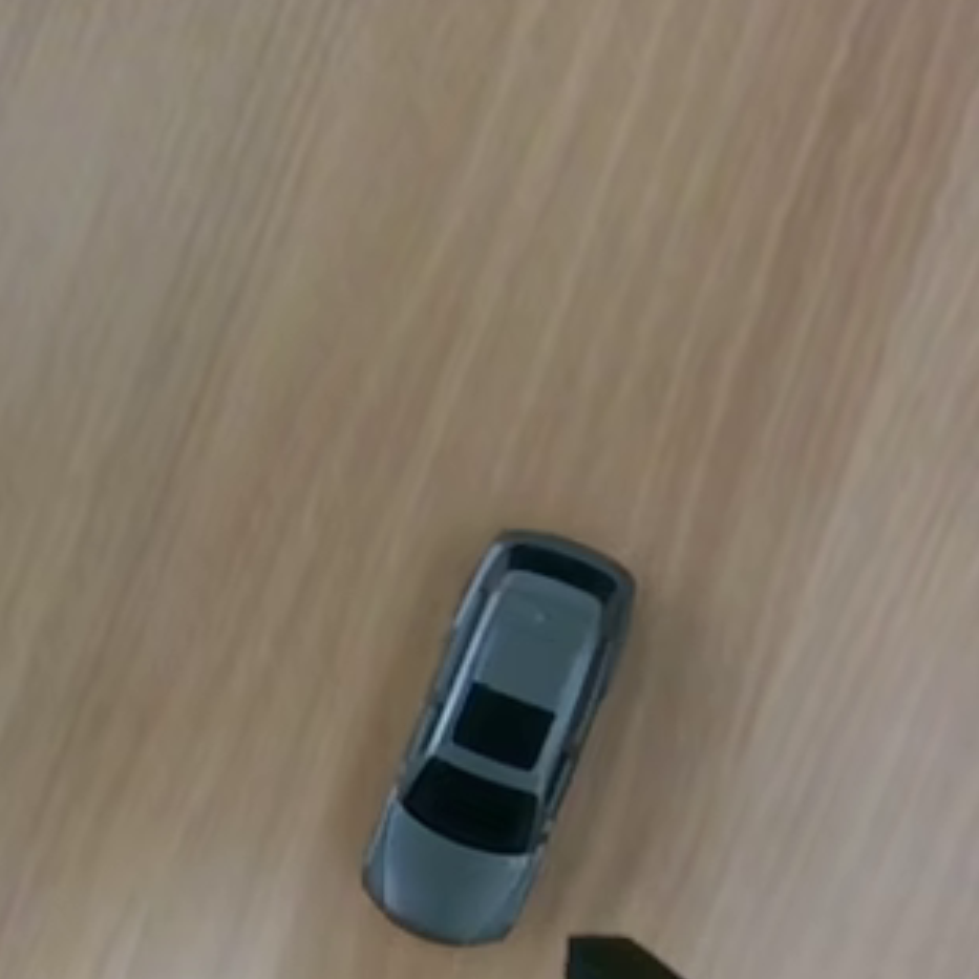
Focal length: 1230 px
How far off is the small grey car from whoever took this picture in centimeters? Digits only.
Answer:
19.2
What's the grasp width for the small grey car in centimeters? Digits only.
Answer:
2.5
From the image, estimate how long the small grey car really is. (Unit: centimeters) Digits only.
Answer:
6.9
